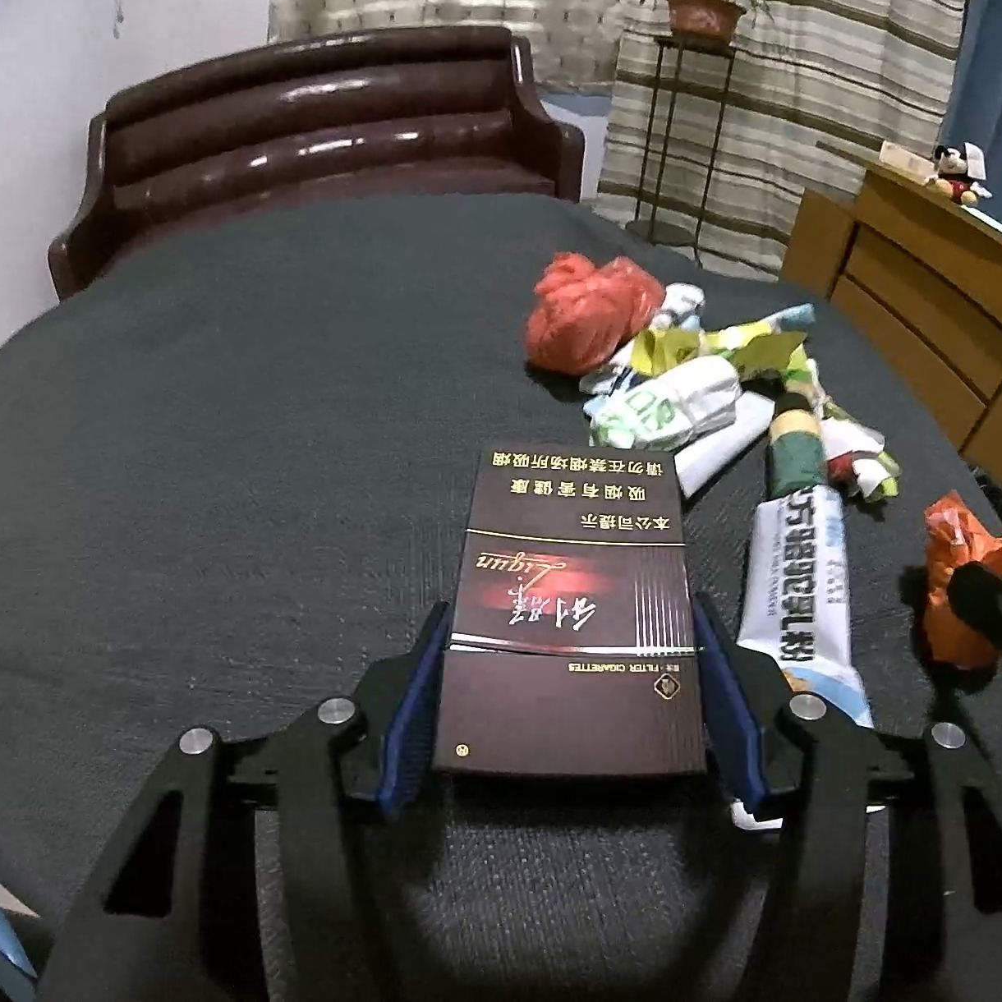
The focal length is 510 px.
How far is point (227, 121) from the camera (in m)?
1.175
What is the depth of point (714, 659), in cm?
9.1
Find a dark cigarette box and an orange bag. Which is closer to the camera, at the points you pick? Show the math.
Dark cigarette box: pixel (569, 659), depth ≈ 9.5 cm
Orange bag: pixel (957, 540), depth ≈ 12.4 cm
Depths: 9.5 < 12.4
Closer: dark cigarette box
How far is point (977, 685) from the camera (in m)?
0.121
